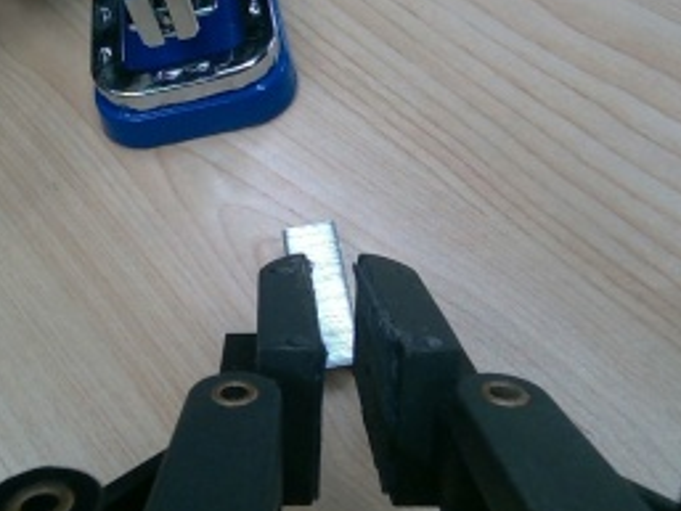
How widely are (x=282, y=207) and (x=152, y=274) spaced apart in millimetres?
37

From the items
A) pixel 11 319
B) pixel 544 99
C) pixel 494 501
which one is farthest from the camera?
pixel 544 99

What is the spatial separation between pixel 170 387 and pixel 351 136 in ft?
0.270

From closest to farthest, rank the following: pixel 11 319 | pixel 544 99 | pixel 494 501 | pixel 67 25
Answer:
pixel 494 501
pixel 11 319
pixel 544 99
pixel 67 25

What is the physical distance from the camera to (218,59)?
0.503 feet

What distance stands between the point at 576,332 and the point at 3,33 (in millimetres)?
200

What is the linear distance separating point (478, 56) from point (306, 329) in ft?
0.413

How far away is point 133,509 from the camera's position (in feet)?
0.190

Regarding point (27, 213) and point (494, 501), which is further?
point (27, 213)

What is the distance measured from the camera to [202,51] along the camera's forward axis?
0.155 meters

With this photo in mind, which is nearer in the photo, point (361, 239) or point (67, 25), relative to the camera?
point (361, 239)

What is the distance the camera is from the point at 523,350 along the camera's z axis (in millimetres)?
130

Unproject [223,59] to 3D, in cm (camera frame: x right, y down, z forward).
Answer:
(-3.1, -5.2, 15.3)

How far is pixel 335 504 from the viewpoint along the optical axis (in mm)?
115

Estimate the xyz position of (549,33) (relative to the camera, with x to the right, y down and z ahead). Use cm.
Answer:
(6.0, -6.5, 17.6)

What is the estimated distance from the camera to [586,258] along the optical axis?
0.140m

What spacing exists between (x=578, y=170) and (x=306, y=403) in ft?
0.358

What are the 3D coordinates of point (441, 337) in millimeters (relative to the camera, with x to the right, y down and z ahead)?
(12, 10, 73)

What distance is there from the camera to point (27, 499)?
0.051 meters

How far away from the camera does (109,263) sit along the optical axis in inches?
5.68

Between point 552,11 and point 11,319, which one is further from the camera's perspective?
point 552,11

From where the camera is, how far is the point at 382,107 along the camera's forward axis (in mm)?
165
